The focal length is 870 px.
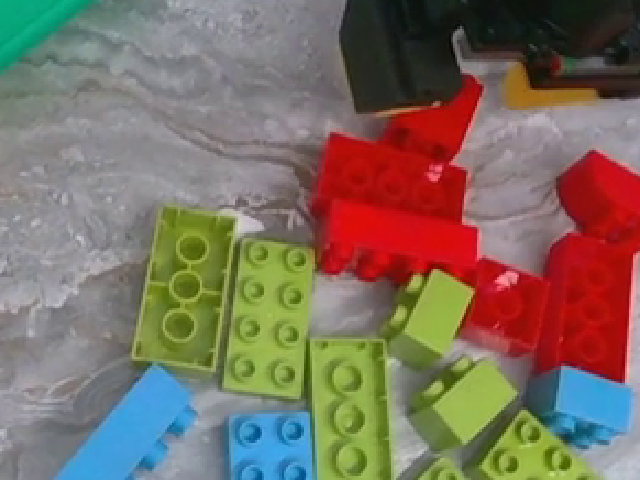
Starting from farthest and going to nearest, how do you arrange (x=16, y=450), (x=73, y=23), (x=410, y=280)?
(x=73, y=23) > (x=410, y=280) > (x=16, y=450)

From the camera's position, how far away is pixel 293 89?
403 millimetres

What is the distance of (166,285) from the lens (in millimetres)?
340

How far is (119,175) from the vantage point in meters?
0.370

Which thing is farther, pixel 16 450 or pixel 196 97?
pixel 196 97

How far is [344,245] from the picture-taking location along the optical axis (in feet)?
1.145

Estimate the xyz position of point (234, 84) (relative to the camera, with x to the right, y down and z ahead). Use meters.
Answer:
(-0.040, -0.072, 0.397)

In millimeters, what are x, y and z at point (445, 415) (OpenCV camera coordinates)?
(48, 66, 334)

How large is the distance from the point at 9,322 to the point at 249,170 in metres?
0.120

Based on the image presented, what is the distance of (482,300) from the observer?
1.188 feet

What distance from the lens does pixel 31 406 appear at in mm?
330

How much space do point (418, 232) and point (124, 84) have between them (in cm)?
14.8

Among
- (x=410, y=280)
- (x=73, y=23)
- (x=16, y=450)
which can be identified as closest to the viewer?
(x=16, y=450)

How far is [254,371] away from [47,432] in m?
0.082

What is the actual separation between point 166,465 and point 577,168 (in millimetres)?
225

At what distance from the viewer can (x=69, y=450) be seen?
0.328 meters

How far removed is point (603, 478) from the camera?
0.372 meters

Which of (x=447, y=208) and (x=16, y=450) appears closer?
(x=16, y=450)

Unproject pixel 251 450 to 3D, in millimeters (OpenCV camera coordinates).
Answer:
(-26, 78, 325)

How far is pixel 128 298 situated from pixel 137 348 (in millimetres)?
29

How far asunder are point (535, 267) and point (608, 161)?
5.8 cm

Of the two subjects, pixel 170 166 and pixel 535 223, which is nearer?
pixel 170 166

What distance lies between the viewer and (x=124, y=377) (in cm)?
34.2
